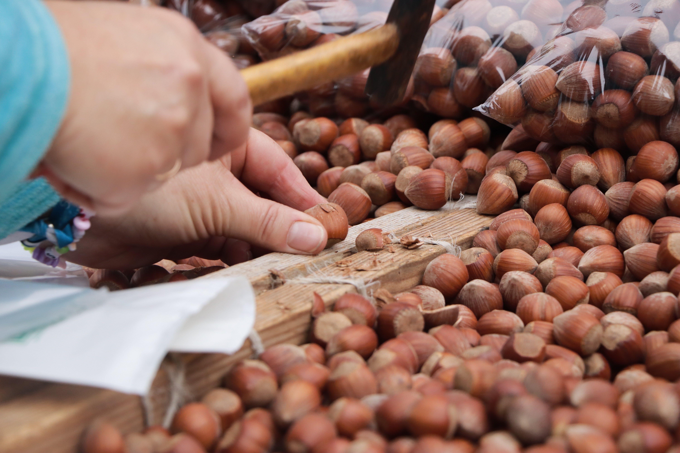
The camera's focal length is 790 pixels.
Question: Checking: how far is the beaded bracelet from my camera right now (centimeters)?
Answer: 36.9cm

Question: If I drew a straight line from the beaded bracelet at (56, 233) to the hazelnut at (252, 383), how long would it be (centimeters)?
Answer: 13.4cm

Question: checking depth order, the hazelnut at (252, 383) or the single hazelnut on board at (331, 221) nearer the camera?
Answer: the hazelnut

Question: What width must the gripper clear to close on the beaded bracelet (centimeters)?
Answer: 2.2cm

Question: Looking at the picture, what's the actual width of the hazelnut at (252, 383) (centimeters)?
Answer: 1.9cm

